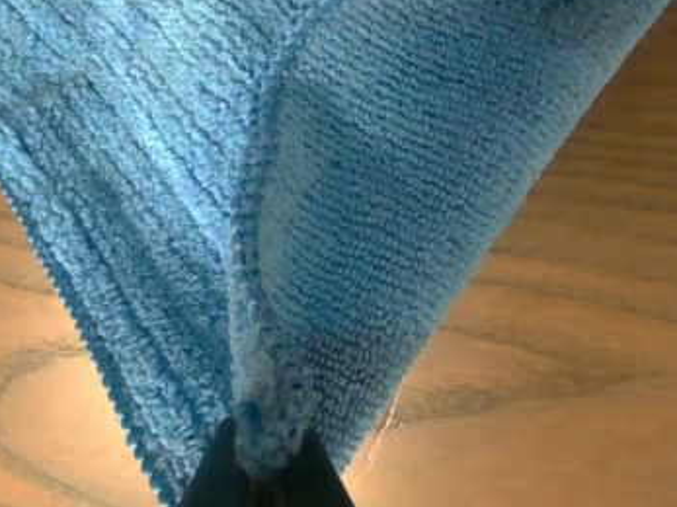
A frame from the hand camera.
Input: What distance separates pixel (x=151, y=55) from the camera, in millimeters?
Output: roughly 153 mm
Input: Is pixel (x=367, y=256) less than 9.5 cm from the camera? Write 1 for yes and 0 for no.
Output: 0
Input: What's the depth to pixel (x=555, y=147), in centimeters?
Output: roughly 15.3 cm
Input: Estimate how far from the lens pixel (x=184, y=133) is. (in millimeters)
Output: roughly 156 mm
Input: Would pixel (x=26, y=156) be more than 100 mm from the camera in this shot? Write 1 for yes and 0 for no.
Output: 1
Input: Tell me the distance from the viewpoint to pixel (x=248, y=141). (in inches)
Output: roughly 5.9 in
